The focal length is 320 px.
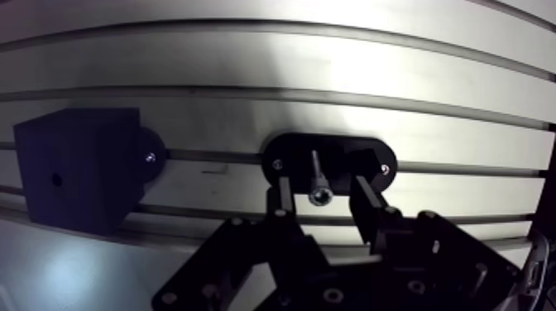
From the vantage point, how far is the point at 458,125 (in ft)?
0.75

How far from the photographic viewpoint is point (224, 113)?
0.23 meters

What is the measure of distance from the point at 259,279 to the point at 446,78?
230mm

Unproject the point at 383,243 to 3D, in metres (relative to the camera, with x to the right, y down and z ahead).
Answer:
(0.044, 0.032, 0.111)

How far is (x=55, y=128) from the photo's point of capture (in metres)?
0.17

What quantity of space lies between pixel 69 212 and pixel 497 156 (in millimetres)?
353

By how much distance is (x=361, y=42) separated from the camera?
214 millimetres

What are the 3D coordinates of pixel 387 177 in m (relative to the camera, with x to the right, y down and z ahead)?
(0.093, 0.014, 0.231)

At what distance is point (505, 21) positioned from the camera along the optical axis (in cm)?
19.9

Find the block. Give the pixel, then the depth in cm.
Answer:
(74, 174), 17.6 cm

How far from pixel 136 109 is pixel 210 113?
2.35 inches

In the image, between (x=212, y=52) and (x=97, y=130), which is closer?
(x=97, y=130)

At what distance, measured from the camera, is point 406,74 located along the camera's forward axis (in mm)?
219

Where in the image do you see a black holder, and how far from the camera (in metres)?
(341,149), 0.228 metres

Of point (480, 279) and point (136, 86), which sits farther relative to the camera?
point (136, 86)

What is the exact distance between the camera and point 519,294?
0.881 feet

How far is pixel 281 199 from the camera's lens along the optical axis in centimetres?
15.2

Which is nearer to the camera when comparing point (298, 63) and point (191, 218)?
point (298, 63)

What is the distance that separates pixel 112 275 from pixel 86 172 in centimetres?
14.9
